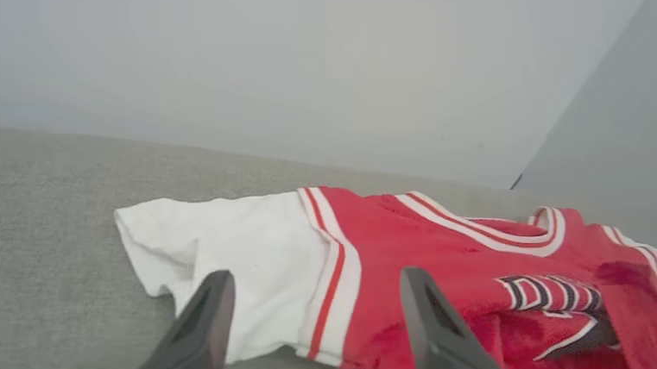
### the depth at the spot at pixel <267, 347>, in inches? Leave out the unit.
7.3

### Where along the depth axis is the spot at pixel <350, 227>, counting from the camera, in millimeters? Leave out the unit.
272

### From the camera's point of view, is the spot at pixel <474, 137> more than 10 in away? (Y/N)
Y

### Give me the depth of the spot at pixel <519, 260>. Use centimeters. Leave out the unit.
26.1

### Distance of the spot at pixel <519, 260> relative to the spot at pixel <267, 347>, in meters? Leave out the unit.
0.165

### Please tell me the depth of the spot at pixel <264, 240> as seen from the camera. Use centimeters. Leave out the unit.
22.9

